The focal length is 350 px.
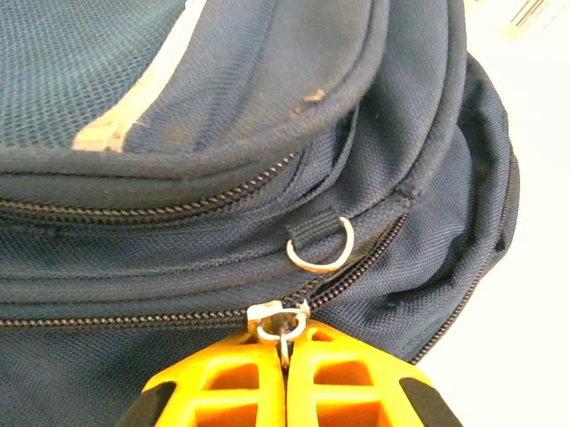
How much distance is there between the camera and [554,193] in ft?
0.935

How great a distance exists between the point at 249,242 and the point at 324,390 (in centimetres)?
3.9

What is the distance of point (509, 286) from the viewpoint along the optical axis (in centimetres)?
21.8

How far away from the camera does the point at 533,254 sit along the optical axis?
0.239 meters

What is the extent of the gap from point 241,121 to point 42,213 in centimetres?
4.9

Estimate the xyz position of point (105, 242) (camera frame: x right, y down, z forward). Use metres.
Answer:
(-0.042, 0.007, 0.083)

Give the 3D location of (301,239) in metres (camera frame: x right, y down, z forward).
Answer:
(0.005, 0.007, 0.085)

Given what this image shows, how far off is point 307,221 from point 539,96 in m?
0.417

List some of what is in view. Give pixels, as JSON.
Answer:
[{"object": "silver ring", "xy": [321, 255]}]

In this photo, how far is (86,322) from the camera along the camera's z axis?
0.083m

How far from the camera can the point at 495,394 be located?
176mm

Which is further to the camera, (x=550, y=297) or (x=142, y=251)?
(x=550, y=297)

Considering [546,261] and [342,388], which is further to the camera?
[546,261]

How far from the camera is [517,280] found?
0.222 metres

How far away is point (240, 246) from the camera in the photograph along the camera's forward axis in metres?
0.087

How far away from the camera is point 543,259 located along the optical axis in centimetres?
23.9

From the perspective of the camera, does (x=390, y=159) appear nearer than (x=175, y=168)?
No

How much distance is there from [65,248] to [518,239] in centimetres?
27.3
